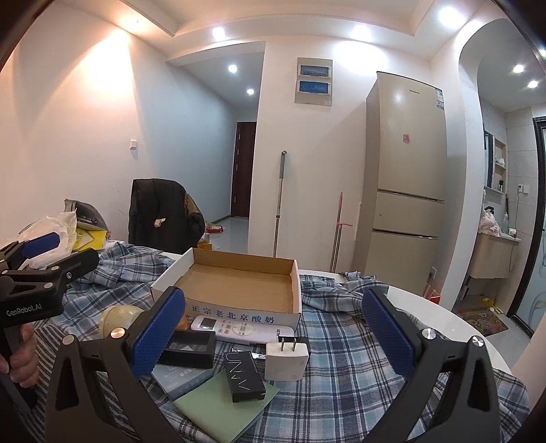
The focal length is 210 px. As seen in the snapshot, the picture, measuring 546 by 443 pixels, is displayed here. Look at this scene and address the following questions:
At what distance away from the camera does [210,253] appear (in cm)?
45.8

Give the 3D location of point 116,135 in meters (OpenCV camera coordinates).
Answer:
(-1.465, -0.870, 1.421)

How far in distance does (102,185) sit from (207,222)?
2.270 metres

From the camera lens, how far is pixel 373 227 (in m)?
1.193

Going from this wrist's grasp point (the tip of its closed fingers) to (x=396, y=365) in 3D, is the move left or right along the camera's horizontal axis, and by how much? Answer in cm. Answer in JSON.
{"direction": "right", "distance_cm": 4.9}

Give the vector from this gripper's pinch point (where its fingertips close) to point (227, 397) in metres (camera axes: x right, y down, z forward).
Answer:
(-0.047, 0.138, 0.029)

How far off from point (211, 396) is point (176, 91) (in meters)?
3.020

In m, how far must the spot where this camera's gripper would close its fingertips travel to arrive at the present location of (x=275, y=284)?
0.304

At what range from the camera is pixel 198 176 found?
10.339 feet

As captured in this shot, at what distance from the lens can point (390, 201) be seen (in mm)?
1129

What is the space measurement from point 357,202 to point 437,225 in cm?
70.4

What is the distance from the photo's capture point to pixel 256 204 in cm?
180.8

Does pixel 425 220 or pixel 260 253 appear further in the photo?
pixel 260 253

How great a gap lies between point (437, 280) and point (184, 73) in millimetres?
3728

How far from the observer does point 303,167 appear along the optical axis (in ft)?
5.480

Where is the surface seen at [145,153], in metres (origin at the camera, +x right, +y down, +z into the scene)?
(-1.396, -0.812, 1.899)

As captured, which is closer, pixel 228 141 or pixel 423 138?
pixel 423 138

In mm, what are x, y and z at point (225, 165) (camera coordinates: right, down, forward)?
(-949, -1265, 4090)

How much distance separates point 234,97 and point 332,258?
3.469m

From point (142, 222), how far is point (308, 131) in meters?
1.528

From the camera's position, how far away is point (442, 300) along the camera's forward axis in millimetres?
1217

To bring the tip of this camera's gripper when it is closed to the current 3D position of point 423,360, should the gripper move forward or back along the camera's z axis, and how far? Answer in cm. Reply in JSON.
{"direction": "back", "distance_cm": 8.3}

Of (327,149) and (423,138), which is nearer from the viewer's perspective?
(423,138)

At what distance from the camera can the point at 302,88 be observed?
1.517m

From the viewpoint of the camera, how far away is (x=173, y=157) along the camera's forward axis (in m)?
2.422

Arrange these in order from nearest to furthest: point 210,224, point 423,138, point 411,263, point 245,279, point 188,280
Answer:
point 188,280, point 245,279, point 423,138, point 411,263, point 210,224

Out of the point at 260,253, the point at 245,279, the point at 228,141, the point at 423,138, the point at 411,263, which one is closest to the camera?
the point at 245,279
